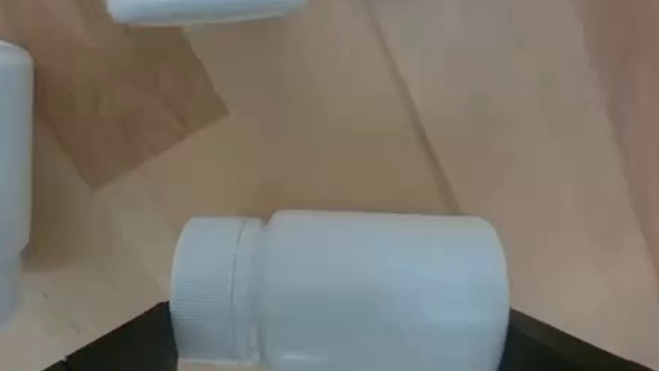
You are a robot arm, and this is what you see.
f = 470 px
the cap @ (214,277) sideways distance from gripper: 2.5 centimeters left
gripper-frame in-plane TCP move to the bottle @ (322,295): 0.3 centimeters left; 1.2 centimeters up
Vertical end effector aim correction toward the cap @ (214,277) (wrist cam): up
